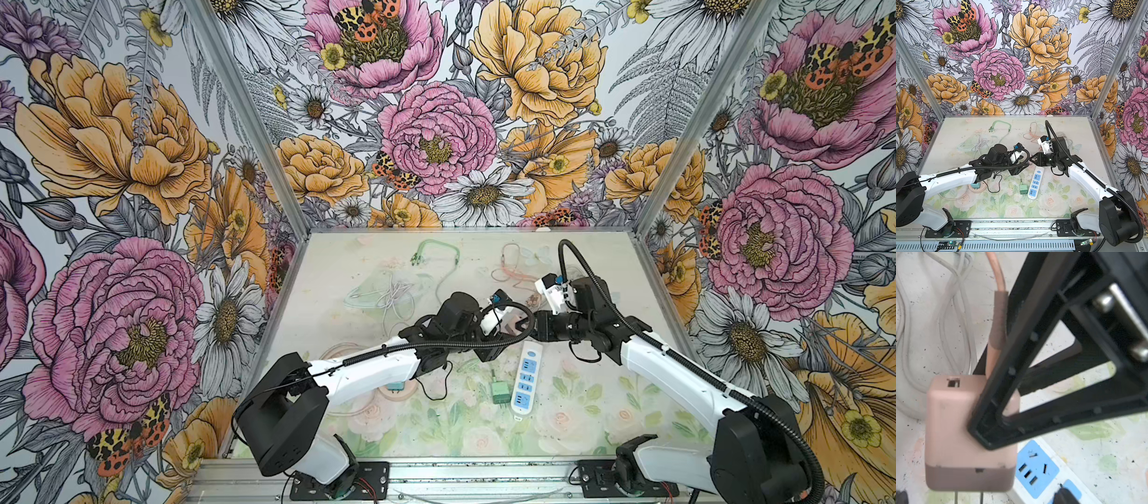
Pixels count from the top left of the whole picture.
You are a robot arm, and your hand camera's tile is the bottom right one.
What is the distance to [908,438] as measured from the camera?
248 millimetres

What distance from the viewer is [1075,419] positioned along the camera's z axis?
0.104m

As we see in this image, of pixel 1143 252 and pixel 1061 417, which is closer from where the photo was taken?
pixel 1143 252

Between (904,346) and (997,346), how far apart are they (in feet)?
0.722

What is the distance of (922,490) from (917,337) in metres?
0.162

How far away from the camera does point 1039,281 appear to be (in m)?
0.089

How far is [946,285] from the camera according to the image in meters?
0.354

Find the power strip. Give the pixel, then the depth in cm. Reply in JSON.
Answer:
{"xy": [1037, 475], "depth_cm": 23.6}

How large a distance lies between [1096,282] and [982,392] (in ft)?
0.182

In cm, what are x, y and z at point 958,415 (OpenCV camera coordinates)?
(-2.7, 1.4, 10.7)

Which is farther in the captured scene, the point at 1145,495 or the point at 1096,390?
the point at 1145,495

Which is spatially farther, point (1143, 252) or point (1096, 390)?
point (1096, 390)

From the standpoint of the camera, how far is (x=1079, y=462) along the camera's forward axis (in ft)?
0.923

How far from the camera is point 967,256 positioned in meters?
0.376

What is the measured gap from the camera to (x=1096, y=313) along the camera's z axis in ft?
0.285

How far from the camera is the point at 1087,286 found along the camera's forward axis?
79 mm

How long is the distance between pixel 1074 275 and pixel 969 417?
6.4cm

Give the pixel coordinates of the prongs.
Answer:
[956,498]

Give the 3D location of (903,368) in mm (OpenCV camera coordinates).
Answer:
(-133, -10, 276)
